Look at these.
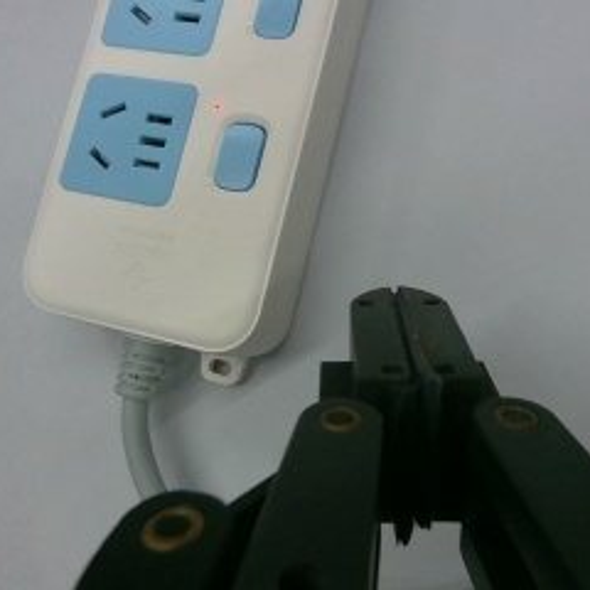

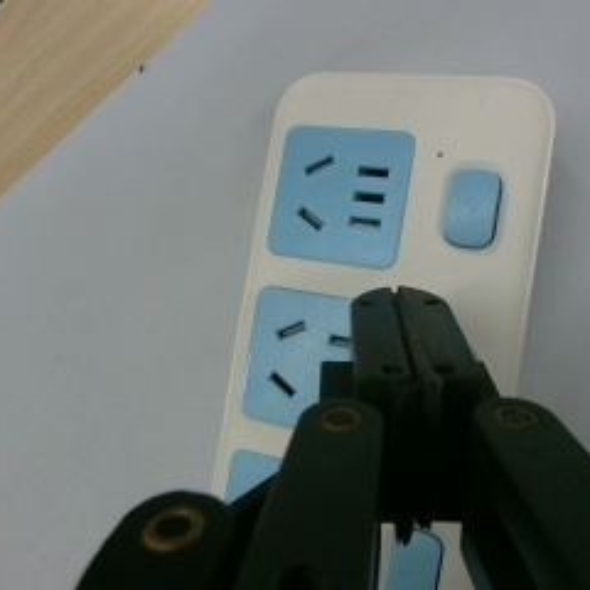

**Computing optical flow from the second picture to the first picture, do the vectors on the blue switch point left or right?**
Left.

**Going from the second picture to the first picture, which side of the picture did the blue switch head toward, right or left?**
Left.

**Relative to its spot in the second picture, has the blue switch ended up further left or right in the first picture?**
Left.

